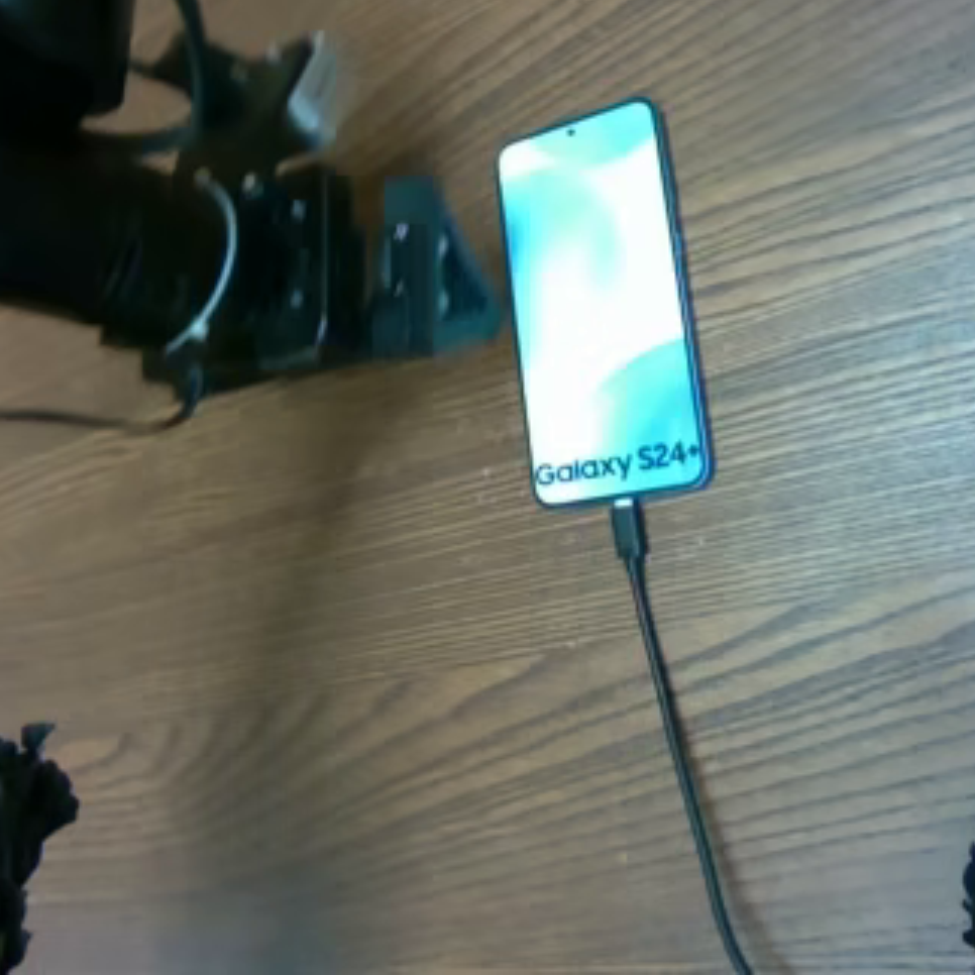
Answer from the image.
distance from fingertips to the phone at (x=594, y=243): 327 millimetres.
